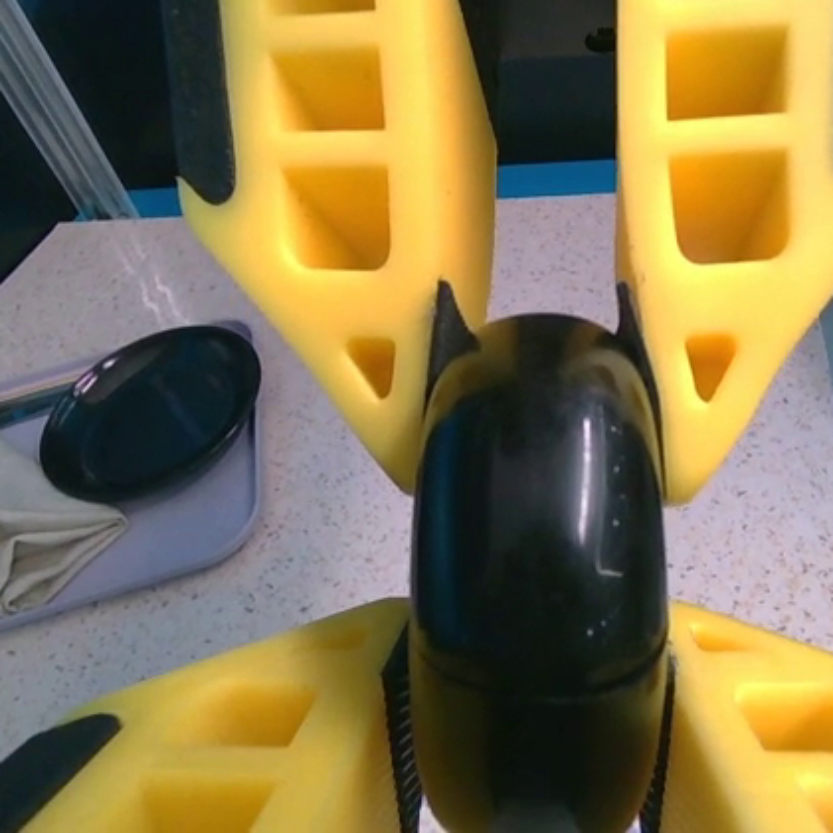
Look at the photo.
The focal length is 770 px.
Centering the claw on the glossy black round charging case @ x=539, y=555 means moving it 0.1 cm to the right and 3.2 cm up.
